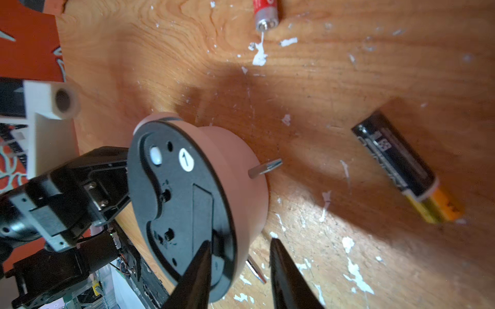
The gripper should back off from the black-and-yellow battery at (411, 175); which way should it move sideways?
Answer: left
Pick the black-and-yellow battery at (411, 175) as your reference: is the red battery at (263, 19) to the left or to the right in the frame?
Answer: left
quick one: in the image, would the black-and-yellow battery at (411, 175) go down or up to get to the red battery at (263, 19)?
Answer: up
